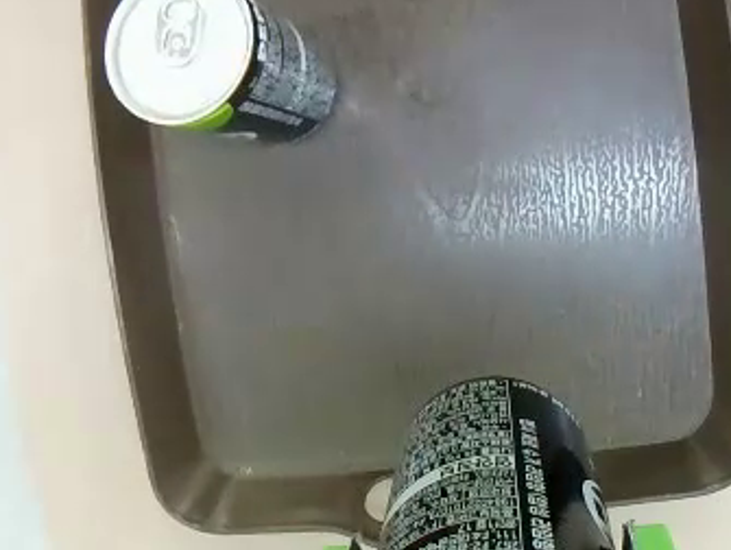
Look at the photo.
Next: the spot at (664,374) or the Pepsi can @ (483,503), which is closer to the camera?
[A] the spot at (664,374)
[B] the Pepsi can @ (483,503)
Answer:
B
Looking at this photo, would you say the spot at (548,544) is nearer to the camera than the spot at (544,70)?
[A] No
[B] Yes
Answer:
B
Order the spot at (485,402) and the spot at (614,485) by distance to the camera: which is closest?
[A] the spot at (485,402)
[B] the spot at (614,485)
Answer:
A
